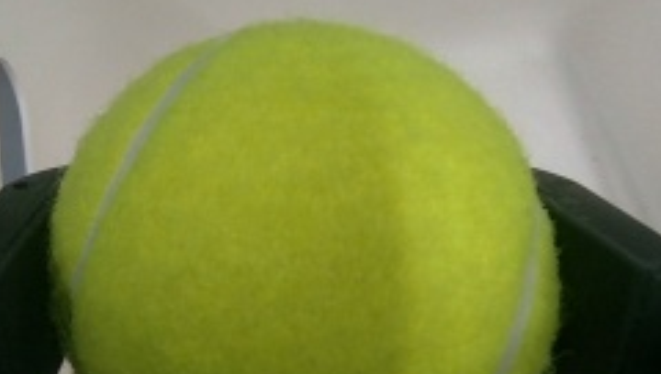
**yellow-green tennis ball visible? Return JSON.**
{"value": true}

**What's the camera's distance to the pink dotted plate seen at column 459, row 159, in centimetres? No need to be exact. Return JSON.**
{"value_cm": null}

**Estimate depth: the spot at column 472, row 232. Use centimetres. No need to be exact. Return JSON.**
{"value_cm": 7}

